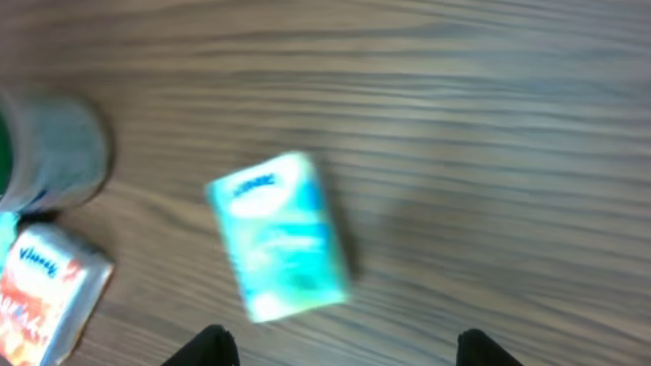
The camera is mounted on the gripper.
The camera sees the spot at pixel (138, 1) at a depth of 25.2 cm.
The spot at pixel (431, 261) and the spot at pixel (231, 49) sit about 15.3 cm from each other.
Relative to the camera, the spot at pixel (431, 261) sits at a depth of 21.0 cm.
The spot at pixel (272, 120) appears at a camera distance of 23.1 cm.
Measured from the camera, the spot at pixel (231, 49) is 23.6 cm away.
Between the spot at pixel (301, 36) and the spot at pixel (138, 1), the distance is 10.1 cm.
Measured from the camera, the spot at pixel (533, 332) is 19.7 cm away.
Measured from the camera, the spot at pixel (301, 36) is 22.4 cm away.
